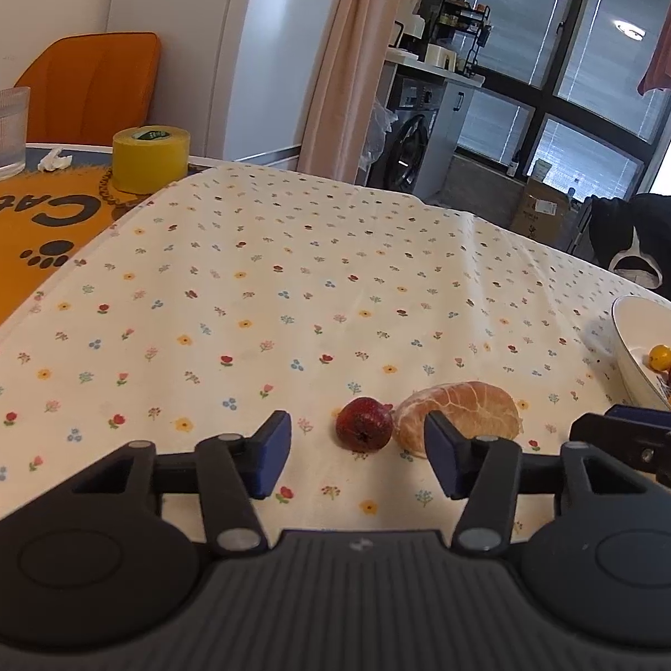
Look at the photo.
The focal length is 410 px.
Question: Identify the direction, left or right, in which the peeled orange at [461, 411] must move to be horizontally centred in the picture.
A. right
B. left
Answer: B

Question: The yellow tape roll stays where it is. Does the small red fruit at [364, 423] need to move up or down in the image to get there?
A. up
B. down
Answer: A

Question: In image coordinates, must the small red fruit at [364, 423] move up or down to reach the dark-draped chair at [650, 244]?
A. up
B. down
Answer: A

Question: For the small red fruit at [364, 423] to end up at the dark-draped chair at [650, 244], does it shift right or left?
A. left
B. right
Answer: B

